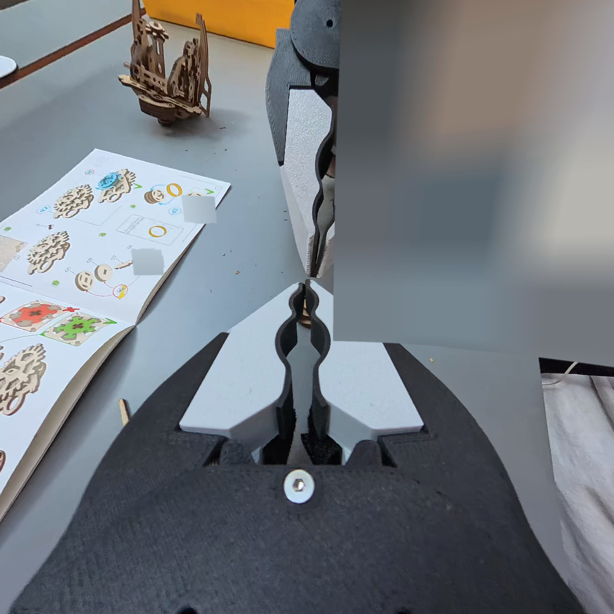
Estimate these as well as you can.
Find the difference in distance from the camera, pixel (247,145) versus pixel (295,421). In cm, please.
About 12.4 cm.
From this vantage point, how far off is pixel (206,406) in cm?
6.9 cm from the camera.
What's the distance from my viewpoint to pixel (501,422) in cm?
The depth is 16.2 cm.
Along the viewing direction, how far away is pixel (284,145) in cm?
It's roughly 14.6 cm from the lens.
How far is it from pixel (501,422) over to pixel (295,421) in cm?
roughly 12.9 cm
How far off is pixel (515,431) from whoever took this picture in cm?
Pixel (515,431) sits about 16.0 cm away.
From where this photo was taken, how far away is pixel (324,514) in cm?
Approximately 4.7 cm.
